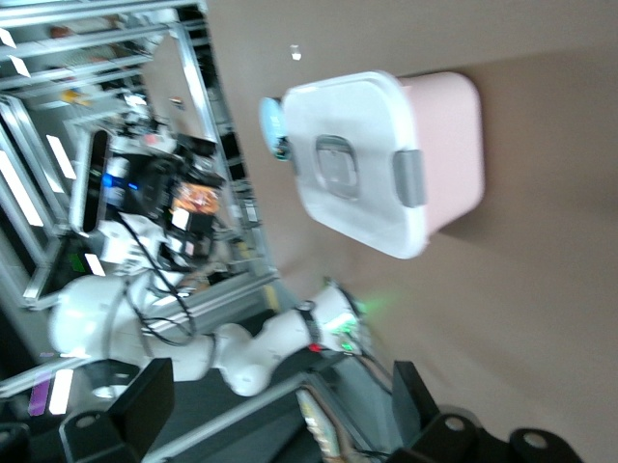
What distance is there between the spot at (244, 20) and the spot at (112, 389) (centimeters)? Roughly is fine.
98
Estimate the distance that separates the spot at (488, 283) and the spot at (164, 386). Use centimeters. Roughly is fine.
55
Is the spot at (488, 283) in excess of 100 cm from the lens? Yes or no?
no
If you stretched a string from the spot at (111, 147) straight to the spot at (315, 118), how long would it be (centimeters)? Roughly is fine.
28
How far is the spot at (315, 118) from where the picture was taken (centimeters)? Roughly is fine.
56
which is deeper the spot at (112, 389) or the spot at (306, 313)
spot at (306, 313)
